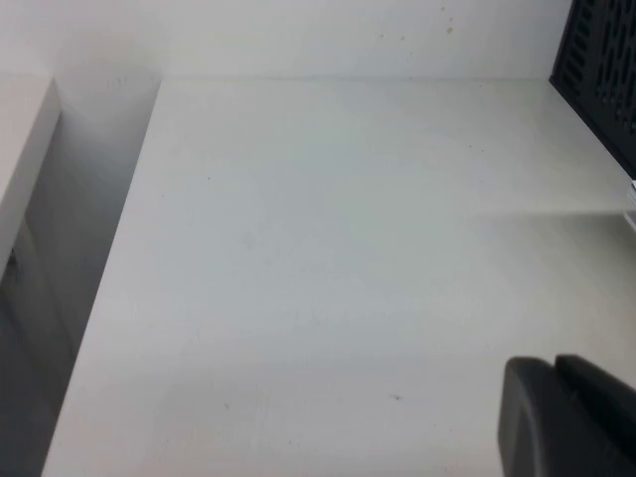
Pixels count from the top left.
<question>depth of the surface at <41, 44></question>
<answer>Around 496 mm.</answer>
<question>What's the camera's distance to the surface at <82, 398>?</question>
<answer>Around 281 mm.</answer>
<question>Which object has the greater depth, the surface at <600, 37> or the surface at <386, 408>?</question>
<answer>The surface at <600, 37>.</answer>
